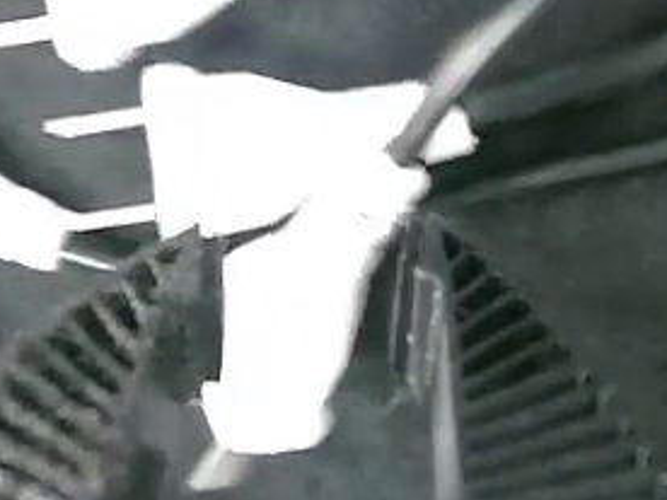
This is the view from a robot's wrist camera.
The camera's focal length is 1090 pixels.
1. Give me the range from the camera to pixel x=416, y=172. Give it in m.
It's roughly 0.134 metres from the lens.
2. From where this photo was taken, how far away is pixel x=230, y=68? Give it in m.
I'd say 0.146 metres.
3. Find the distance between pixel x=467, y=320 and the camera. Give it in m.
I'd say 0.113 metres.
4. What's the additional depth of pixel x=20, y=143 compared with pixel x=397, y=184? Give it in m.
by 0.026 metres
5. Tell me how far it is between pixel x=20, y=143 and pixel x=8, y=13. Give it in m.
approx 0.019 metres
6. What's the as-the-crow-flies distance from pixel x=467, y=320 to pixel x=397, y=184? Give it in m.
The distance is about 0.024 metres.
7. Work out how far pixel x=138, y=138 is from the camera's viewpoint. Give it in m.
It's 0.152 metres away.
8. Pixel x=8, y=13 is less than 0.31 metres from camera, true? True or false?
True
